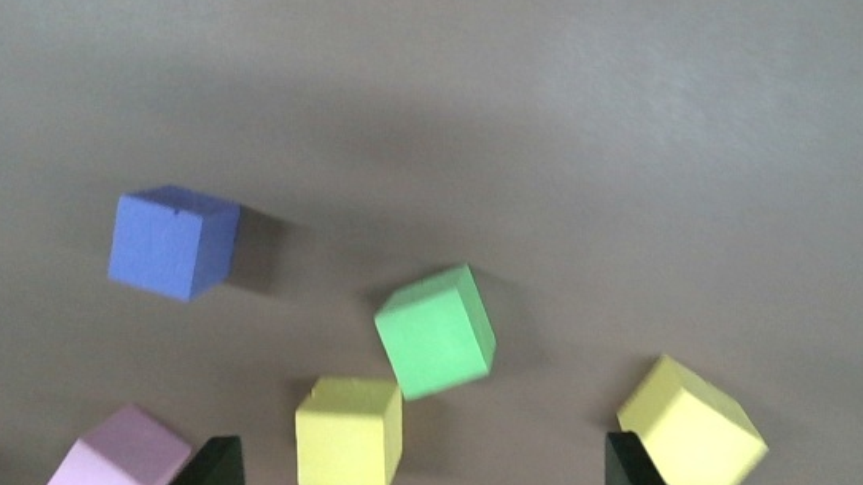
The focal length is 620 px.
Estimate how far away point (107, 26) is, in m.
0.44
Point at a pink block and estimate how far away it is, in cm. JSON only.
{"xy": [121, 465], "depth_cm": 44.1}
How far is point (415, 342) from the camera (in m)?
0.39
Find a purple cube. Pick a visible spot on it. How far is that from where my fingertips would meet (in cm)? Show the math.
Where the fingertips would meet: at (425, 441), depth ≈ 16.4 cm
Purple cube: at (174, 234), depth ≈ 39.9 cm
Ahead = object depth − fingertip depth = 39.9 − 16.4 = 23.5 cm
Right of the fingertips ≈ -17.9 cm
Down from the fingertips ≈ -4.8 cm
Straight-line distance = √(ahead² + right² + down²) = √(23.5² + (-17.9)² + (-4.8)²) = 29.9 cm
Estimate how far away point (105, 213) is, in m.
0.47
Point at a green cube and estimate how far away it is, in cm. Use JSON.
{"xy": [436, 333], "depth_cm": 39.1}
